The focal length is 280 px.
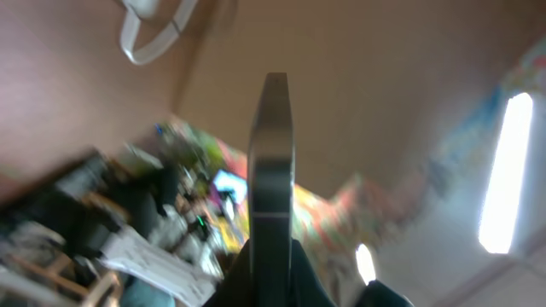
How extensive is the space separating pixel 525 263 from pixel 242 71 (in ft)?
6.378

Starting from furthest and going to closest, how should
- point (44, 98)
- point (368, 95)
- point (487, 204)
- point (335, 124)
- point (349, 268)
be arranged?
point (349, 268)
point (487, 204)
point (335, 124)
point (368, 95)
point (44, 98)

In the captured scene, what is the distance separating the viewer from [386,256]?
2543 millimetres

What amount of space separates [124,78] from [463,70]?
2.716 feet

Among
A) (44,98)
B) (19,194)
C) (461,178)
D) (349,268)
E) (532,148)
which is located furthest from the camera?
(349,268)

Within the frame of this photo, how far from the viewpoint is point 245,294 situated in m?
0.063

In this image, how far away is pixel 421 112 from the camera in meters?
0.802

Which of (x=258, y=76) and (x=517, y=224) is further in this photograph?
(x=517, y=224)

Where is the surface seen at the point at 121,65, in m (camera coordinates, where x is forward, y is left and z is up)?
(0.509, 0.282, 0.166)

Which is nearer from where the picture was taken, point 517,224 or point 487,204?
point 517,224

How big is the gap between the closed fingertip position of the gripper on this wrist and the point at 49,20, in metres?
0.401

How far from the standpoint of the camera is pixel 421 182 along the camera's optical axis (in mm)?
2352

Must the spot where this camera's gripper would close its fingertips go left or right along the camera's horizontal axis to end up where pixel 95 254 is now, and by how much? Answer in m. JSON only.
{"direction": "left", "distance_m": 0.291}

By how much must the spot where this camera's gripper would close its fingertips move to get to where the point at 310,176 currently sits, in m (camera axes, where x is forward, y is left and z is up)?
(0.887, -0.130, -0.043)

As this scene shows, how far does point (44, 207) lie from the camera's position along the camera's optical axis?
45.8 centimetres

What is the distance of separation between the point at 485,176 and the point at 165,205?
2.270m

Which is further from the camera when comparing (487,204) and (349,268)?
(349,268)

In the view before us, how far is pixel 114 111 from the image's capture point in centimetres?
57.7

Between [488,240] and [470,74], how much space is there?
138.1 cm

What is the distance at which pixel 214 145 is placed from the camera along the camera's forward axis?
2.638 meters

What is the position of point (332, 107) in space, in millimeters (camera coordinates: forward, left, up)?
(856, -182, 144)

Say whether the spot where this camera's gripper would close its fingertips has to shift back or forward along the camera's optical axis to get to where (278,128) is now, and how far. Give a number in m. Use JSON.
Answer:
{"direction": "back", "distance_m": 0.033}

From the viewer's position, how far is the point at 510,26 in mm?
673

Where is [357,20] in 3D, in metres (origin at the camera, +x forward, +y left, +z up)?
(0.738, -0.226, 0.361)

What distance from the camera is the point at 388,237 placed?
8.496 feet

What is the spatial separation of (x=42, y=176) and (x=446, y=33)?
3.112 ft

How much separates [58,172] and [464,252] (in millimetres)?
2478
